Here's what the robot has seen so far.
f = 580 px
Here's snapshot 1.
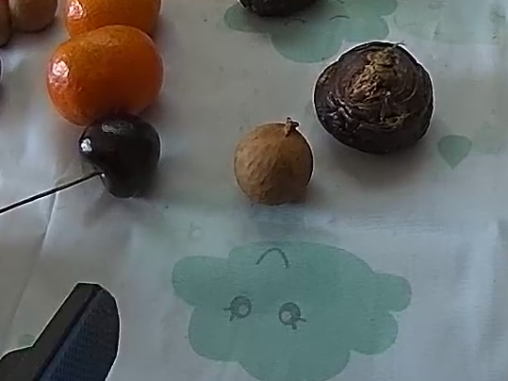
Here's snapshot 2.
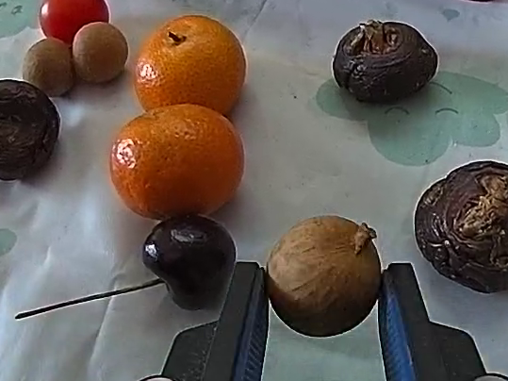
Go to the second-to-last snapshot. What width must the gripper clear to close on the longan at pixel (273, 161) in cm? 2.5 cm
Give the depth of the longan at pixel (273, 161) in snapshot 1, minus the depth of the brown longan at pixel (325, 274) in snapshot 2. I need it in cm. 6.1 cm
